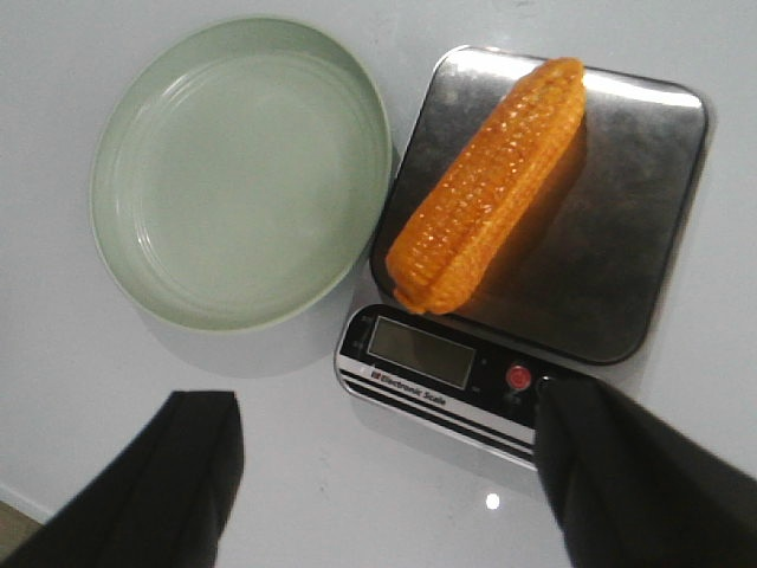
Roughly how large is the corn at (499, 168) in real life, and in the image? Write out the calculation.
Physical size ≈ 13.4 cm
Opposite edges: (407, 307), (573, 58)
Size in pixels = √((573 - 407)² + (307 - 58)²) = 299 px
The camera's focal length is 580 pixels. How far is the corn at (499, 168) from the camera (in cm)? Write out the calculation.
Distance from the camera = focal length × physical size / size in pixels = 580 × 13.4 / 299 = 26.0 cm
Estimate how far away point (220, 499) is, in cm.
9.4
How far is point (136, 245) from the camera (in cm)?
36.7
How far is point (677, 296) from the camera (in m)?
0.297
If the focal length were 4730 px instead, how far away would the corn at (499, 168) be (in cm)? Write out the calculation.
Distance from the camera = focal length × physical size / size in pixels = 4730 × 13.4 / 299 = 212.0 cm
